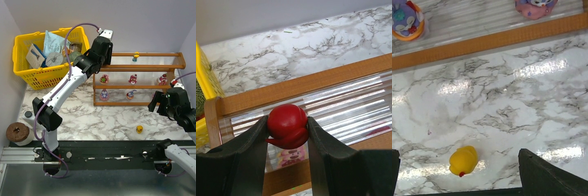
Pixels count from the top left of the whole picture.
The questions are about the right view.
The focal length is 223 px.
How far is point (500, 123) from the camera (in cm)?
35.6
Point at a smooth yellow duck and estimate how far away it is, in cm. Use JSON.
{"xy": [463, 160], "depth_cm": 32.2}
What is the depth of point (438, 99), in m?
0.38
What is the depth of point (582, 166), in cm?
33.6
